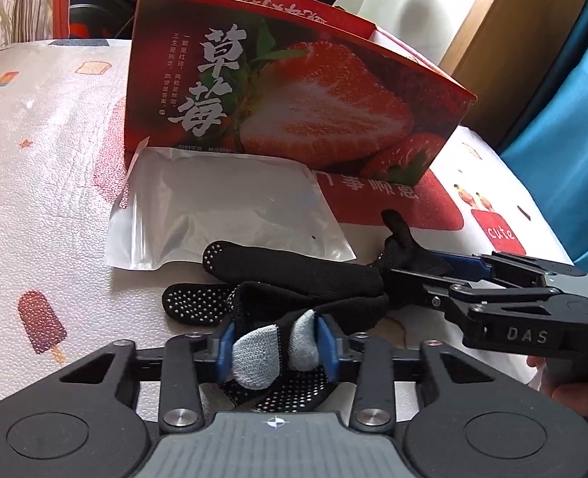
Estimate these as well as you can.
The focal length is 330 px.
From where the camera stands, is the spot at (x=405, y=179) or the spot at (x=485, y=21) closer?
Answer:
the spot at (x=405, y=179)
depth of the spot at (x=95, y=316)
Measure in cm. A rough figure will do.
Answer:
roughly 14 cm
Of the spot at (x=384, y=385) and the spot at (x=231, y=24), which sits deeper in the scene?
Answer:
the spot at (x=231, y=24)
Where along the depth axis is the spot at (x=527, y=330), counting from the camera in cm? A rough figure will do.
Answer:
roughly 12 cm
